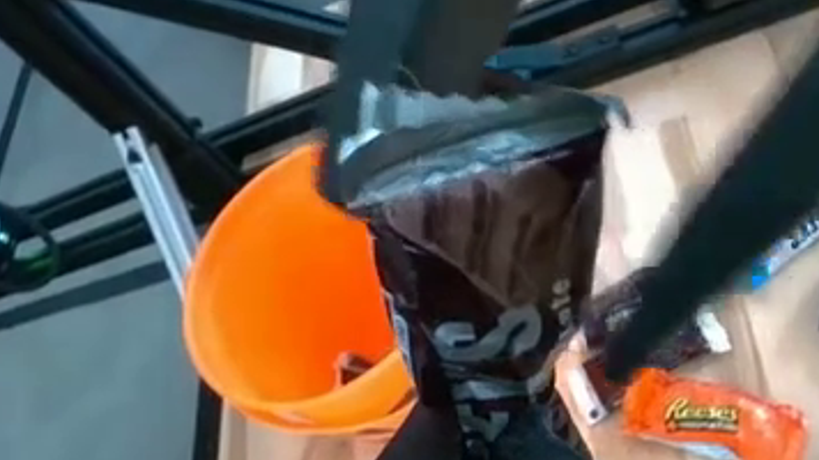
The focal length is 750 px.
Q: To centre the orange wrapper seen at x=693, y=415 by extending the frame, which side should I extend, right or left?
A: Right
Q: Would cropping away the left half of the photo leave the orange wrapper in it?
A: Yes
